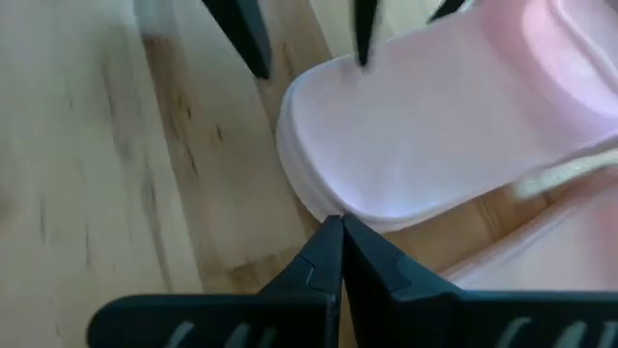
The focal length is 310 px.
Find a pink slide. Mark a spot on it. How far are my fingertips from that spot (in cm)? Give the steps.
Where the fingertips would meet: at (342, 229), depth ≈ 10.9 cm
Pink slide: at (481, 101), depth ≈ 14.8 cm
Ahead = object depth − fingertip depth = 14.8 − 10.9 = 3.9 cm
Right of the fingertips ≈ 7.0 cm
Down from the fingertips ≈ -5.3 cm
Straight-line distance = √(ahead² + right² + down²) = √(3.9² + 7.0² + (-5.3)²) = 9.6 cm
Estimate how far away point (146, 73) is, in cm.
13.8
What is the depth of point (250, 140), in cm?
13.9
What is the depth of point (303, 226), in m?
0.13
